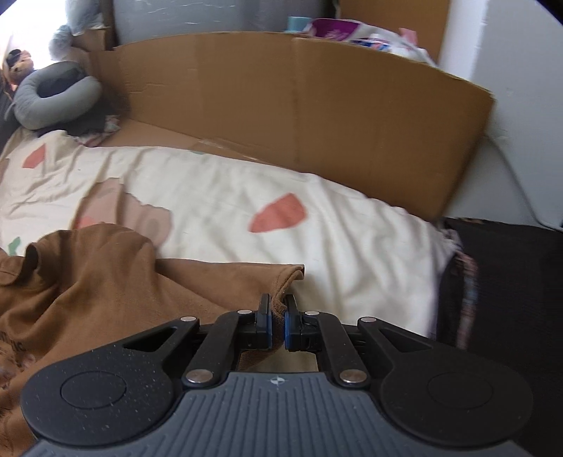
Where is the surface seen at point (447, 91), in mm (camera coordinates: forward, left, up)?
(195, -171, 151)

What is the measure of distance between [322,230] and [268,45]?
0.257 metres

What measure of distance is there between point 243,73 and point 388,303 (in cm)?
36.5

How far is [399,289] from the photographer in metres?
0.258

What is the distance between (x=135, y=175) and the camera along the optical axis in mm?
380

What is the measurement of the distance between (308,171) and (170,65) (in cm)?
34.6

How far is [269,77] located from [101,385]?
14.89 inches

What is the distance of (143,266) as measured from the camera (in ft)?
0.700

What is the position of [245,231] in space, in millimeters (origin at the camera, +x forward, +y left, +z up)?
(314, 40, 10)

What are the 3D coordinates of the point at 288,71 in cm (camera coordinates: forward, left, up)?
(29.4, -1.2, 22.0)

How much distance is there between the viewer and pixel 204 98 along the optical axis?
416 millimetres

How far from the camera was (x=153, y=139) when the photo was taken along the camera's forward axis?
1.670 feet

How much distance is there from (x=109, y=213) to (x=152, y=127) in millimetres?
331

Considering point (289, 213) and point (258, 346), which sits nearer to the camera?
point (258, 346)

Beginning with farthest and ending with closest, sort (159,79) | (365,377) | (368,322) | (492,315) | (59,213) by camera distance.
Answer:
(159,79), (59,213), (492,315), (368,322), (365,377)

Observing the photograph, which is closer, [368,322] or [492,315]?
[368,322]

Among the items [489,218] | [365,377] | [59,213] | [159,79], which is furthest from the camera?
[159,79]

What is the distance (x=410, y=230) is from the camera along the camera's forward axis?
296 mm

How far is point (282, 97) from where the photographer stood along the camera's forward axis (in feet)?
1.083

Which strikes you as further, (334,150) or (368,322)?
(334,150)

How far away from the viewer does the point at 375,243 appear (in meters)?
0.289

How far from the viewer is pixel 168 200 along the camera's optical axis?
0.347 m
